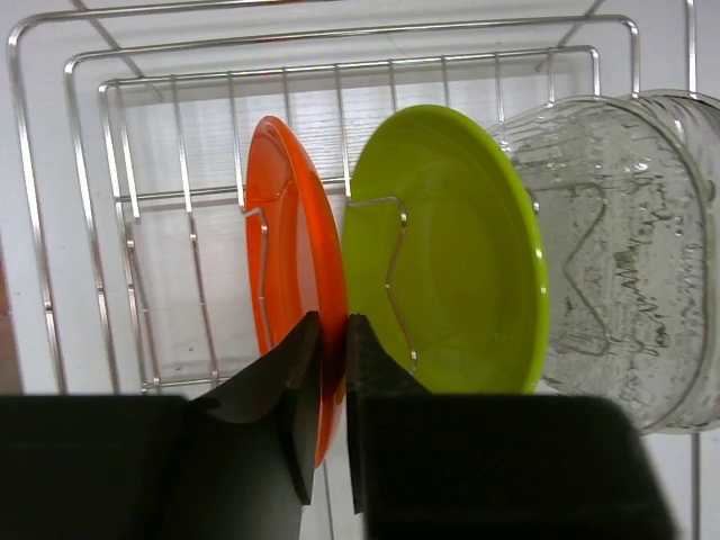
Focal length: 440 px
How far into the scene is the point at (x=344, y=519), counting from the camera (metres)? 0.297 metres
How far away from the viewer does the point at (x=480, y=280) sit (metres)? 0.171 metres
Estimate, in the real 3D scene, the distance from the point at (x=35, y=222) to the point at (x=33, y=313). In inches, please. 3.9 inches
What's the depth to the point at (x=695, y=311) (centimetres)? 14.5 centimetres
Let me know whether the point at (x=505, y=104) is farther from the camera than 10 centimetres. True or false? true
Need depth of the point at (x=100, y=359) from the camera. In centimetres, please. 27.8 centimetres
